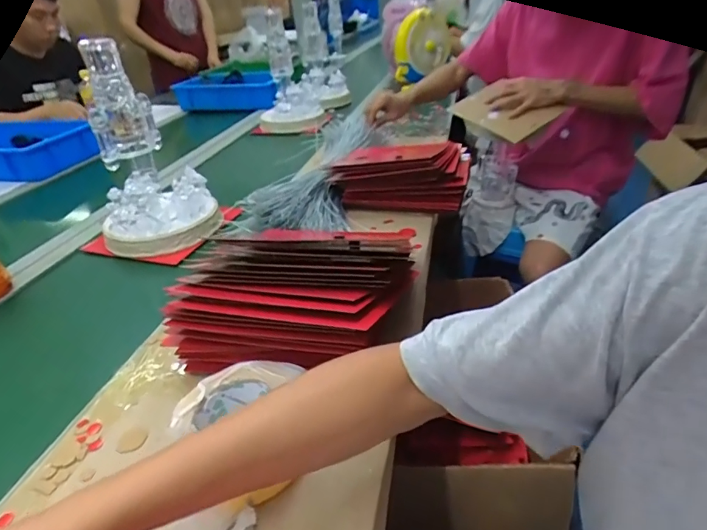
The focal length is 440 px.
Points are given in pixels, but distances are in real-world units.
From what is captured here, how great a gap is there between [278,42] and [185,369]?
1.294 m

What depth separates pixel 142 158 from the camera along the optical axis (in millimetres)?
832

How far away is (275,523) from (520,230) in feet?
3.571

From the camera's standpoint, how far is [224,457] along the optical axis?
26.7cm

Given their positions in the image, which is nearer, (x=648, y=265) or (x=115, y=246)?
(x=648, y=265)

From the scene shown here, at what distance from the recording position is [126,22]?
7.715 feet

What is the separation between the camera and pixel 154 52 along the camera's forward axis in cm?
244.7

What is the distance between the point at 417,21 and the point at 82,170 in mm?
1683

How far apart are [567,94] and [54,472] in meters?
1.173

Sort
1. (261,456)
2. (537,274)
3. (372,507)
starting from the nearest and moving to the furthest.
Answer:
(261,456) < (372,507) < (537,274)

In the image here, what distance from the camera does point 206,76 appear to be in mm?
2099

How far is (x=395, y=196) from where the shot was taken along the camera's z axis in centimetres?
81.4

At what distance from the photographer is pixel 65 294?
754 millimetres

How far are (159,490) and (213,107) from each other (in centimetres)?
187.3

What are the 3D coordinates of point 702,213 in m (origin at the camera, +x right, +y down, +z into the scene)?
(0.162, -0.024, 0.207)

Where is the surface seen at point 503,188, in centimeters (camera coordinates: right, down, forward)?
(43.7, -22.3, 130.0)

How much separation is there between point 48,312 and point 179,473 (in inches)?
24.61

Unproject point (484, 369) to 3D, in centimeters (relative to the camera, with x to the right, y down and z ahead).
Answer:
(8.2, 6.5, 27.8)

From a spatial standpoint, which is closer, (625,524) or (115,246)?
(625,524)

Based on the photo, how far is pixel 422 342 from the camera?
322 millimetres

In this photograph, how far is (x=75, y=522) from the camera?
23.3cm

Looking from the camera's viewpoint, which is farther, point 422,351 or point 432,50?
point 432,50

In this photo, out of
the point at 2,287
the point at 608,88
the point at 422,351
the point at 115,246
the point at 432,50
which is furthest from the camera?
the point at 432,50
